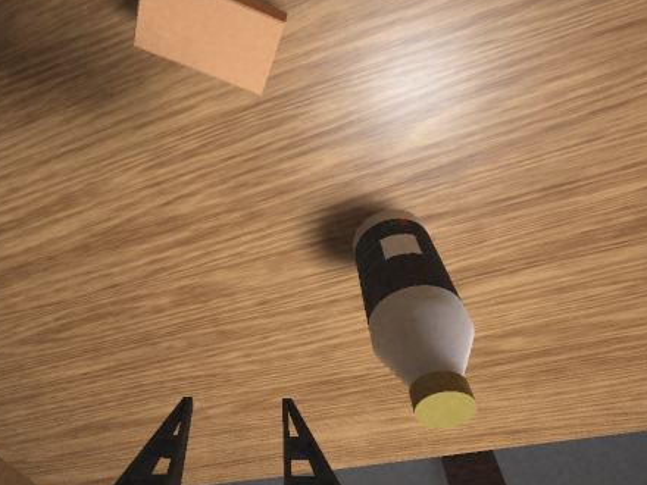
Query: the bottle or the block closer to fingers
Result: bottle
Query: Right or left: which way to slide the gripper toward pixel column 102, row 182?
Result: left
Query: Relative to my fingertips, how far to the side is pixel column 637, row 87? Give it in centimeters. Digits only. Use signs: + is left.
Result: -23.9
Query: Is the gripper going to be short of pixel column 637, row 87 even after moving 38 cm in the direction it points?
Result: Nope.
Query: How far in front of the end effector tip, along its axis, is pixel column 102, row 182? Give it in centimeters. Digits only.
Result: 22.3
